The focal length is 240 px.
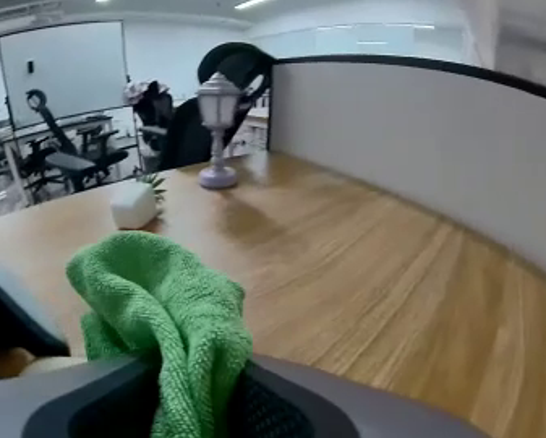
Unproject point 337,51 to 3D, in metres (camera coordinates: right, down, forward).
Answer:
(1.589, -3.624, 4.994)

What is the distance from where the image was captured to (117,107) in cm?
207.5

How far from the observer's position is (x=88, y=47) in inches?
64.67

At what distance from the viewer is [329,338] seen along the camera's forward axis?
0.19 meters

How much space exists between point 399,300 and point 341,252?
87 millimetres

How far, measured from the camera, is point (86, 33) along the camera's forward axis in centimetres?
157.6

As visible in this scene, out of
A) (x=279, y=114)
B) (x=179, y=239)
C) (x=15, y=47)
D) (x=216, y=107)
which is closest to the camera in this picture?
(x=179, y=239)

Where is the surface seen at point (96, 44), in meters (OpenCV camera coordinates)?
(-1.568, -1.772, 1.687)

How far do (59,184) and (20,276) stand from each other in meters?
3.28

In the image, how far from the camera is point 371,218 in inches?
15.41

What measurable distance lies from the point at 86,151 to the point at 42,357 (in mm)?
2625

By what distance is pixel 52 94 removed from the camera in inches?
60.72

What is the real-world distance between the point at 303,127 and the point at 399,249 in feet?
1.36

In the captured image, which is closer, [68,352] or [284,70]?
[68,352]

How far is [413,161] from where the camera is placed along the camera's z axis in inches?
18.29

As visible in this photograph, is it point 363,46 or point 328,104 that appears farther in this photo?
point 363,46

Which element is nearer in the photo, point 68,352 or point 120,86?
point 68,352

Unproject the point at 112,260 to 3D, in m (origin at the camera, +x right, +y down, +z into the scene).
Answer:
(-0.073, 0.019, 0.095)

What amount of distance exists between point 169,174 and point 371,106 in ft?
1.47

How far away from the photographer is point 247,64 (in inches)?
27.46

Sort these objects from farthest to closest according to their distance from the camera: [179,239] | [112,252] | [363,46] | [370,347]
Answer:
[363,46] > [179,239] > [370,347] > [112,252]

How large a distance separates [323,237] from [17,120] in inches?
106.75

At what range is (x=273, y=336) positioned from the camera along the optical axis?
18.7cm
